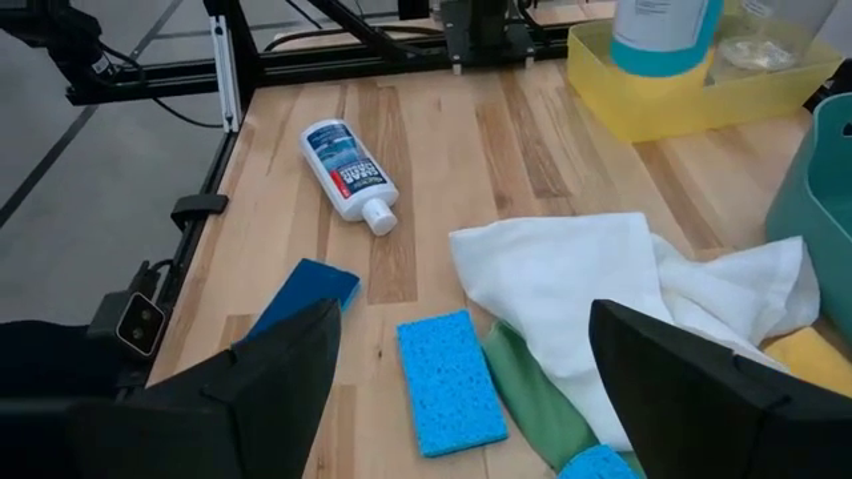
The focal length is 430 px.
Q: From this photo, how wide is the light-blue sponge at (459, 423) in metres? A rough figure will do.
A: approximately 0.06 m
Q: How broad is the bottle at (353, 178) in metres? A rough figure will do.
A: approximately 0.06 m
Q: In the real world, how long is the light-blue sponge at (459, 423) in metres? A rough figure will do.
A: approximately 0.10 m
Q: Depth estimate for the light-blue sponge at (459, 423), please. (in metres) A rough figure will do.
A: approximately 0.31 m
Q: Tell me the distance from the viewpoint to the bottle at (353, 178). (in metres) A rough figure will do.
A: approximately 0.46 m
